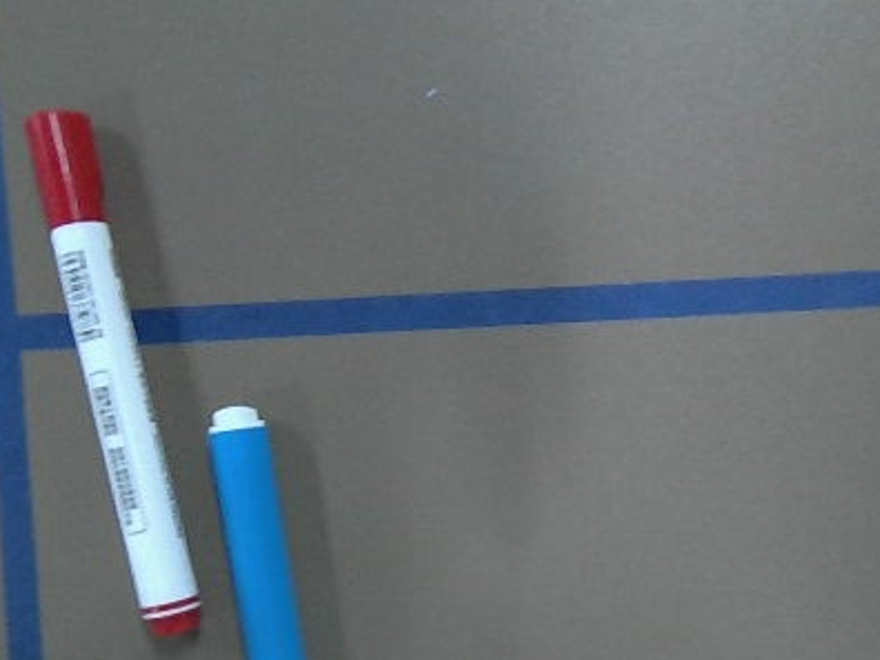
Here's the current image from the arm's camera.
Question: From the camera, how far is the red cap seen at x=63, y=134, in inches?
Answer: 10.4 inches.

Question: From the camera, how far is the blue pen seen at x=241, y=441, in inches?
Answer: 10.3 inches.

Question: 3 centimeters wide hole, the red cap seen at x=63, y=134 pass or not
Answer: Yes.

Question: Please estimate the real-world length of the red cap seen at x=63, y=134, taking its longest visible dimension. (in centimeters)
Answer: 3.0 centimeters.

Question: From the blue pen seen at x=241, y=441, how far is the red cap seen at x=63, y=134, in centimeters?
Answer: 9.2 centimeters.

